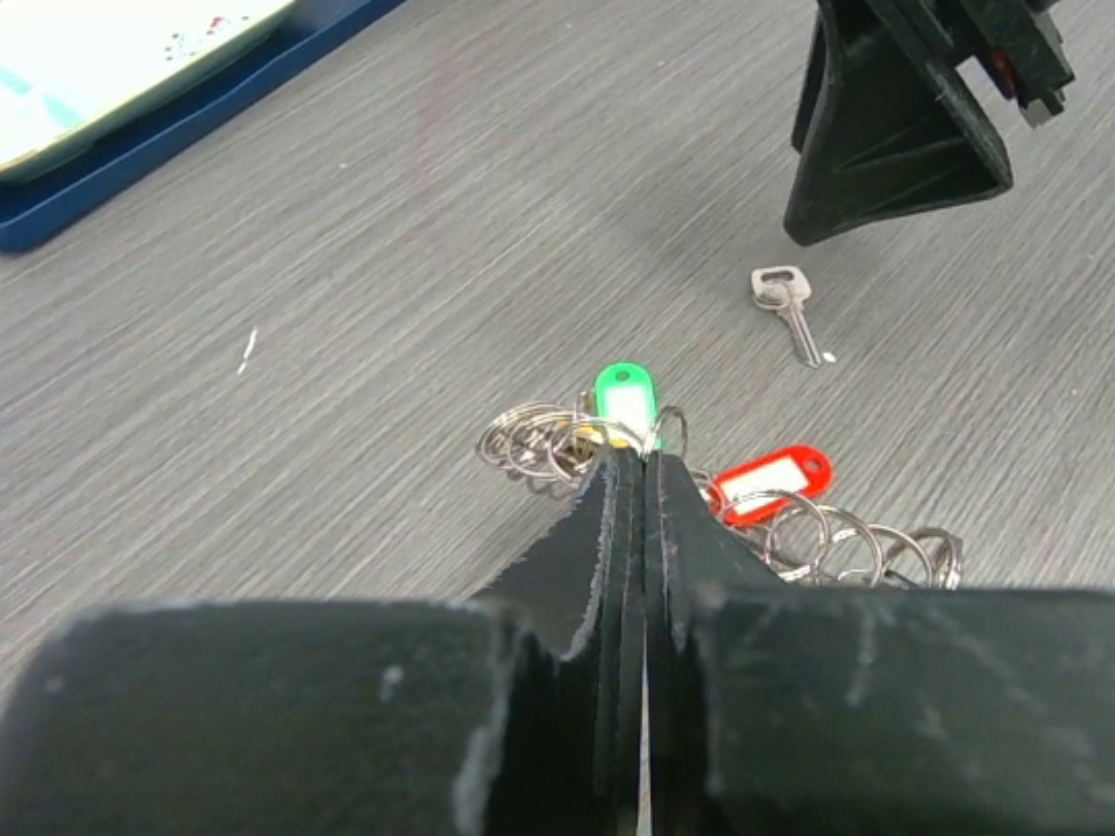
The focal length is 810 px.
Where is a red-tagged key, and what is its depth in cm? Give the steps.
Position in the image: (798, 467)
Edge pixels: (763, 456), (783, 508)
Apparent size = sqrt((783 - 763)^2 + (508 - 456)^2) = 56 px
Actual size ≈ 2.1 cm
Depth = focal length * actual size / apparent size = 810 * 2.1 / 56 = 30.4 cm
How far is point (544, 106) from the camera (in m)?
0.416
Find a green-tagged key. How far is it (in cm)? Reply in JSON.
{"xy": [624, 387], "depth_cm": 30.4}
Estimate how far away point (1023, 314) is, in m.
0.338
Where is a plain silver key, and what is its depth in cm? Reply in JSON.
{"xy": [779, 287], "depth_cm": 34.3}
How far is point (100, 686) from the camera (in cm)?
3.2
